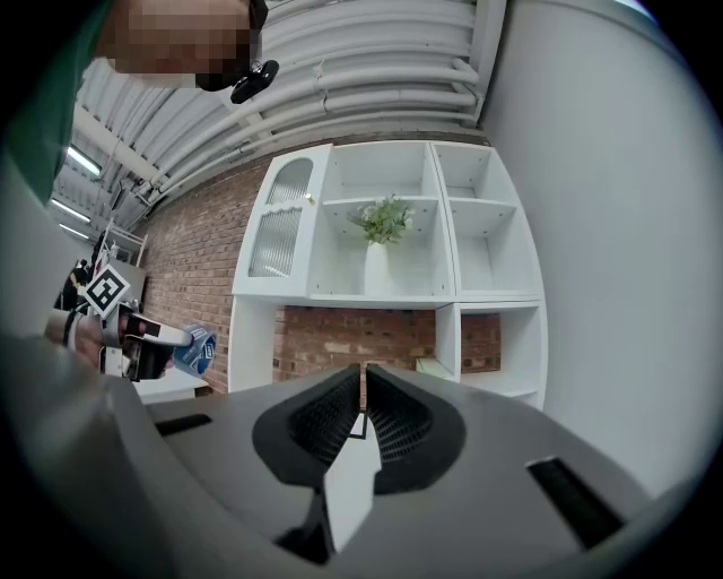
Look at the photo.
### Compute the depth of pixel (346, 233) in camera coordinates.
738 millimetres

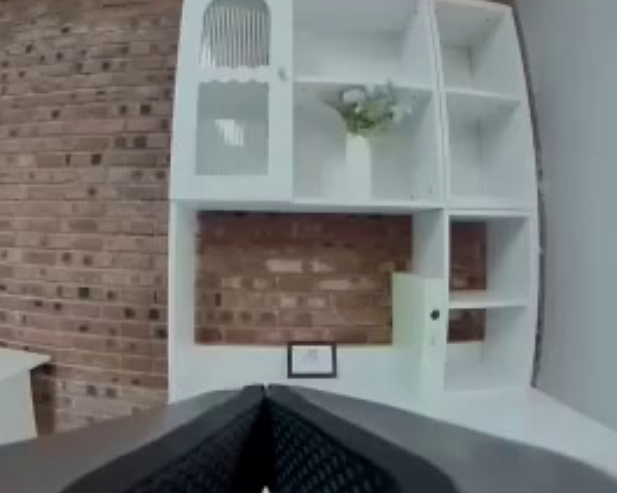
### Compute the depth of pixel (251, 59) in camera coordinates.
845 millimetres

